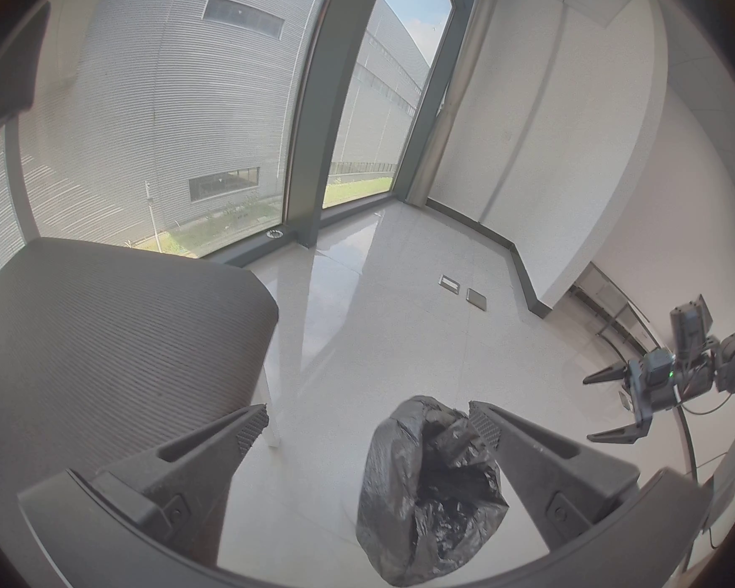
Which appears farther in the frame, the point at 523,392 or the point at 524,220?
the point at 524,220

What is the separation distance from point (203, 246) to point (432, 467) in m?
0.89

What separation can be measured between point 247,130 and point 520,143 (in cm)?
235.2

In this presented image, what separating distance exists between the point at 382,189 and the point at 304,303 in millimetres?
1627

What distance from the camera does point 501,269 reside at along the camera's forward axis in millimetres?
1588

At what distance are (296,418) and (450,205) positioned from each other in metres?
2.44

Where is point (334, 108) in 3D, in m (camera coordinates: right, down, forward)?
(-0.111, -0.662, 0.630)

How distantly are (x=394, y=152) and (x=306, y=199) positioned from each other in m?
1.29

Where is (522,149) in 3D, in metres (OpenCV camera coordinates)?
(1.523, -1.422, 1.621)

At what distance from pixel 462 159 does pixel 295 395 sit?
2.48 meters

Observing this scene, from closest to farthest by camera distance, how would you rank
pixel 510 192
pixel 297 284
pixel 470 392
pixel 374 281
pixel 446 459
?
pixel 446 459 < pixel 470 392 < pixel 297 284 < pixel 374 281 < pixel 510 192

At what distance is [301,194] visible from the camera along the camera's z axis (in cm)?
85.3

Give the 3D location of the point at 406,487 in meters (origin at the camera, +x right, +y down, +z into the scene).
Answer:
(0.050, 0.237, 0.208)

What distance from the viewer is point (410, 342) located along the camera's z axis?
0.74 metres

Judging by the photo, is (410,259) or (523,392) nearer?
(523,392)

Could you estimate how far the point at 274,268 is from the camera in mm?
814

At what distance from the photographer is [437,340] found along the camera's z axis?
78.8 centimetres

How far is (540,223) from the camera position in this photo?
1.60 meters

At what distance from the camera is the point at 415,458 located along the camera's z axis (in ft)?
0.78

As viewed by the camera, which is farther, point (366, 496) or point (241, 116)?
point (241, 116)

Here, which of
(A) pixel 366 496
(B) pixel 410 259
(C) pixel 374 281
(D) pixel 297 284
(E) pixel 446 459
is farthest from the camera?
(B) pixel 410 259

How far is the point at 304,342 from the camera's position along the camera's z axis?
61.7cm

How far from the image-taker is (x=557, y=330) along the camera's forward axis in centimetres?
117.3
